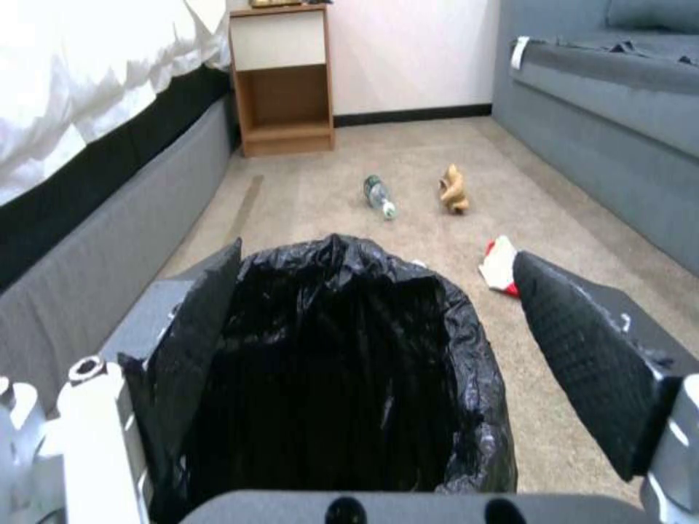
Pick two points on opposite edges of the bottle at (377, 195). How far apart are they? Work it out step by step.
Physical size ≈ 14.7 cm
Edge pixels: (367, 178), (391, 219)
Size in the image = √((391 − 367)² + (219 − 178)²) = 48 px
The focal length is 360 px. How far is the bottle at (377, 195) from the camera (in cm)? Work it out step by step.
Depth = focal length × physical size / size in the image = 360 × 14.7 / 48 = 110.2 cm
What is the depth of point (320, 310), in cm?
34.7
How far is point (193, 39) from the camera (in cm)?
107.9
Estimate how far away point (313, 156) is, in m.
1.549
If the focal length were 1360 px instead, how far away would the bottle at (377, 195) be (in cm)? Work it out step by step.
Depth = focal length × physical size / size in the image = 1360 × 14.7 / 48 = 416.5 cm
